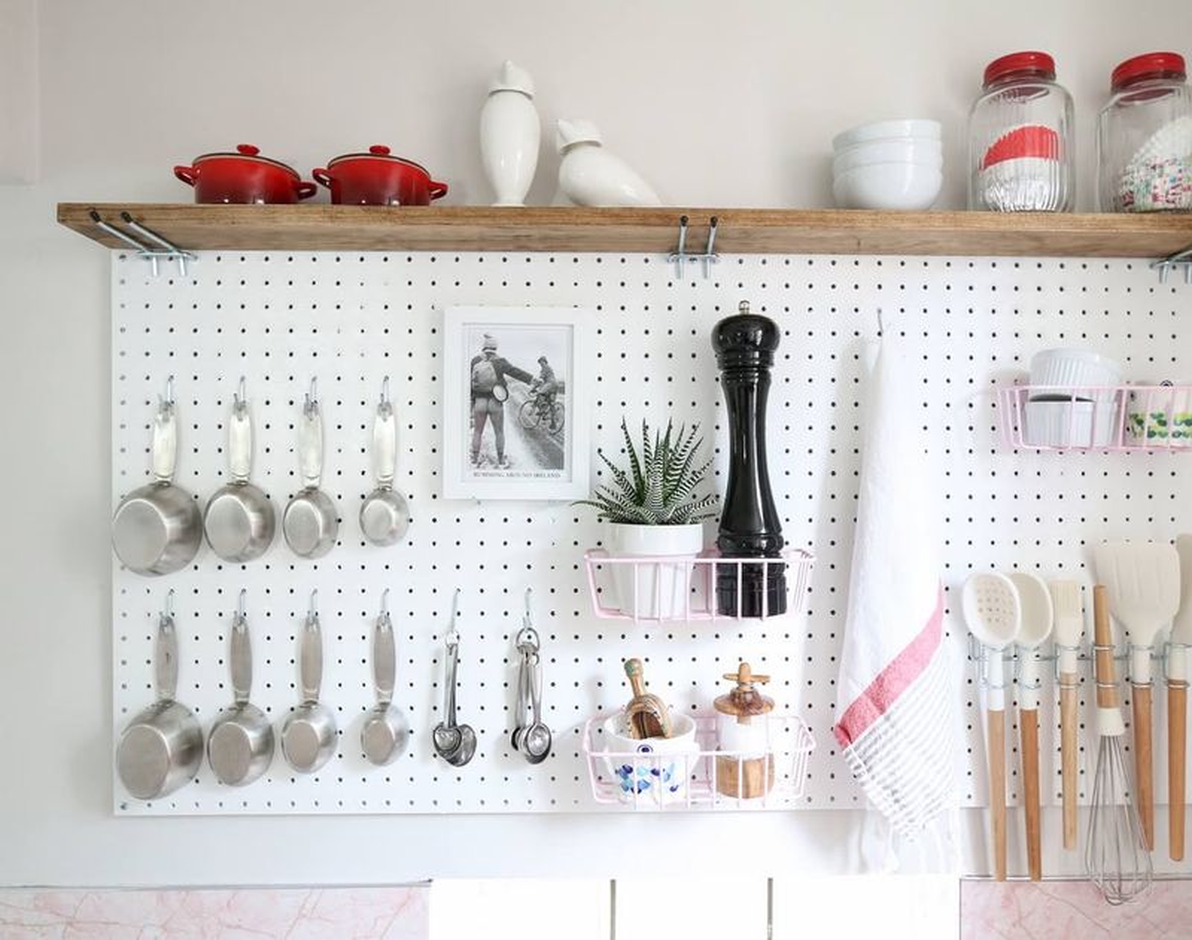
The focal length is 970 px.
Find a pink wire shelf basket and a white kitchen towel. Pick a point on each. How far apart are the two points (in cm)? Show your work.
Pink wire shelf basket: at (699, 769), depth ≈ 102.2 cm
White kitchen towel: at (897, 613), depth ≈ 97.6 cm
Difference across the image ≈ 25.8 cm
Depth difference = 102.2 − 97.6 = 4.6 cm
Total distance = √(difference across the image² + depth difference²) = √(25.8² + 4.6²) = 26.2 cm
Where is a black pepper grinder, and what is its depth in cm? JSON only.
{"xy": [748, 468], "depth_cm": 96.4}
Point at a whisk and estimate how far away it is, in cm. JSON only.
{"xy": [1112, 784], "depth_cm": 101.9}
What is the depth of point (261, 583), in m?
1.035
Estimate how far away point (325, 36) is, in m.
1.043
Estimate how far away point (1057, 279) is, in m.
1.035
